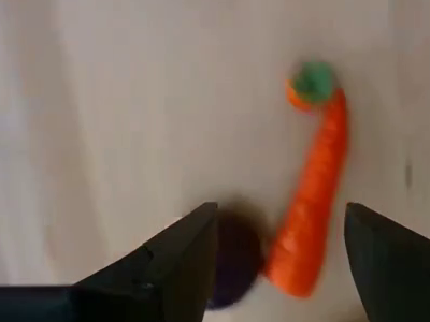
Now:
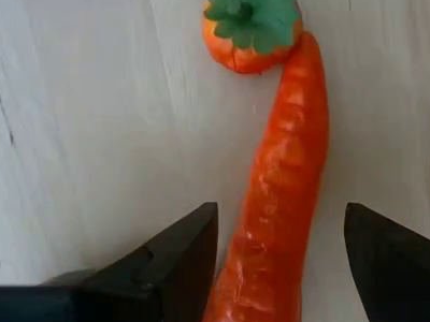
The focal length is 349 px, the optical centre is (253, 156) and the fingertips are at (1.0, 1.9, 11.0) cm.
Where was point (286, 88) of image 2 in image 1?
[326, 121]
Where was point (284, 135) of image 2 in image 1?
[324, 146]
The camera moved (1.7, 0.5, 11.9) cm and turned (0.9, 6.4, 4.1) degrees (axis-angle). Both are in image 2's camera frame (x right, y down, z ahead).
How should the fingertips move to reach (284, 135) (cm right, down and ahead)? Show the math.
Same point in image 1: (324, 146)
Lens distortion: too large to triangulate
Depth ≈ 11.4 cm
Right of the camera = (x - centre x) * depth / focal length = (284 - 253) * 11.4 / 349 = 1.0 cm
Down from the camera = (y - centre y) * depth / focal length = (135 - 156) * 11.4 / 349 = -0.7 cm
Offset = (right, down, depth) - fingertips = (1.0, -0.7, 11.4) - (1.0, 1.9, 11.0) = (0.0, -2.6, 0.4) cm
Would the fingertips close on that exact spot? no
